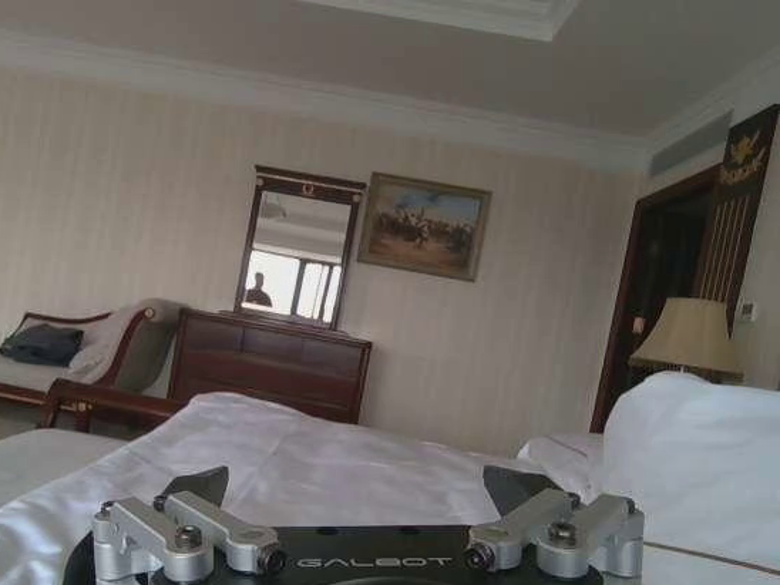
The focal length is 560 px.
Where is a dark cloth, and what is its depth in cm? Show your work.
Location: (41, 345)
Opposite edges: (6, 339), (78, 349)
Size in the image = sqrt((78 - 6)^2 + (349 - 339)^2) = 73 px
Actual size: about 41.4 cm
Distance = focal length * actual size / size in the image = 560 * 41.4 / 73 = 317.6 cm
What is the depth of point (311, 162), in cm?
372.9
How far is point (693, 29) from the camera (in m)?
2.46
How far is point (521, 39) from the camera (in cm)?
275.4
